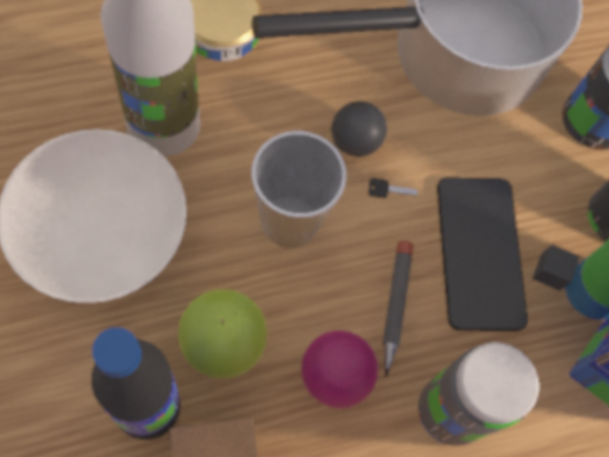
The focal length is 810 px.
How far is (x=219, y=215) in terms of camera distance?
2.657 feet

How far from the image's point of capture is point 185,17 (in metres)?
0.659

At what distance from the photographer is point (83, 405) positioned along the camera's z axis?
28.76 inches

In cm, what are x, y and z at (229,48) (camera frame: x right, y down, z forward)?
(-8.0, -18.9, 84.9)

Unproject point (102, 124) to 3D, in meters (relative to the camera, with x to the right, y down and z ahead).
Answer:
(-0.210, -0.108, 0.835)

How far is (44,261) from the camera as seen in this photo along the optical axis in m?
0.762

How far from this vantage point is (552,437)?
76.0 centimetres

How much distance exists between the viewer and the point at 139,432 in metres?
0.673

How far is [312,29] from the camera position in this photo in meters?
0.770

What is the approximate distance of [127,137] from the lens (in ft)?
2.561

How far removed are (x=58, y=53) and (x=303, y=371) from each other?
43.3 centimetres

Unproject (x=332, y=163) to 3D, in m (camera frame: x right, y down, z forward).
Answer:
(0.024, -0.059, 0.734)

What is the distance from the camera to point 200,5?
2.812 ft
